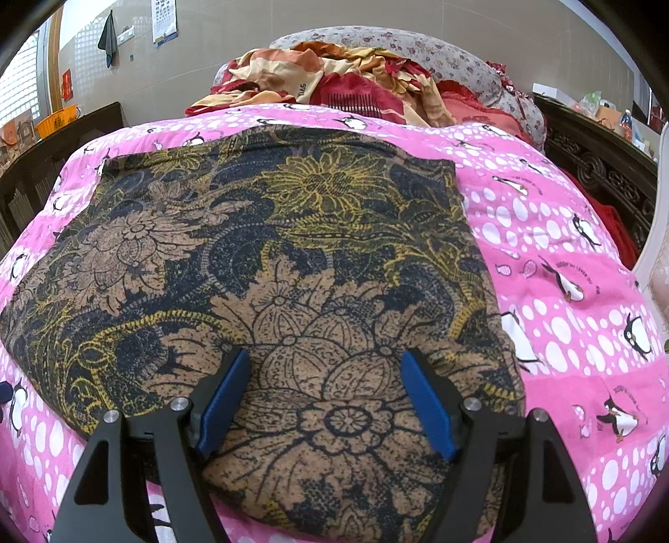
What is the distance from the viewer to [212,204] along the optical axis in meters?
0.189

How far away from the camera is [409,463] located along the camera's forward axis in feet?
0.263

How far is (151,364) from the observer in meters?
0.104

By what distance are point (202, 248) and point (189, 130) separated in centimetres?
24.9

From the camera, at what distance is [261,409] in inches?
3.90

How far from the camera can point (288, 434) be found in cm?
9.1

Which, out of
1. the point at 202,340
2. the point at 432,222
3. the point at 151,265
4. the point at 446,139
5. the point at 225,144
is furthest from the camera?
the point at 446,139

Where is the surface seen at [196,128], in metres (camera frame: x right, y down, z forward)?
(-0.176, -0.220, 0.276)

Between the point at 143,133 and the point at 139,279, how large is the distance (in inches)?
12.58

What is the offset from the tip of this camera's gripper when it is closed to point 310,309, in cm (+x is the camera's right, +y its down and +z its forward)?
(-0.8, -2.4, 0.6)

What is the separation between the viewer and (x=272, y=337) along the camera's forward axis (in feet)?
0.412

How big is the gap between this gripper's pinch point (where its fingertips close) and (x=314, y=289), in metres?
0.038

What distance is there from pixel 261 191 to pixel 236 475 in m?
0.189

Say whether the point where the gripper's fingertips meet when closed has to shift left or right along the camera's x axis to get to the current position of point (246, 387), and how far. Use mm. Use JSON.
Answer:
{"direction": "left", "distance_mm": 36}

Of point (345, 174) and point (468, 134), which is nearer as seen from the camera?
point (345, 174)

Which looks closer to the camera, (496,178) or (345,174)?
(345,174)

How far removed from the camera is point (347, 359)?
119mm

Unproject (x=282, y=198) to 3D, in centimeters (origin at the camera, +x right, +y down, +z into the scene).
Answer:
(-3.1, -6.6, 18.5)

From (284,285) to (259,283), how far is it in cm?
1.5

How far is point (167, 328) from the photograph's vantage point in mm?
117

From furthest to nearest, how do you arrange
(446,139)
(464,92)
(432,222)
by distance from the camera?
(464,92)
(446,139)
(432,222)

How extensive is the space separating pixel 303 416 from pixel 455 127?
0.517 metres

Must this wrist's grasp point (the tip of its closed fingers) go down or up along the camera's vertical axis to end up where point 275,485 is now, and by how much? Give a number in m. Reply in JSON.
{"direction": "down", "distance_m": 0.036}

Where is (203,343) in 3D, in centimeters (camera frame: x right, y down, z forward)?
(-6.0, 2.9, 11.7)

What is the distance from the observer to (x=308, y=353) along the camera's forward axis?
0.121m

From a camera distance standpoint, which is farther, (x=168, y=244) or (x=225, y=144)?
(x=225, y=144)

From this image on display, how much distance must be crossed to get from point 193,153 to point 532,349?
13.70 inches
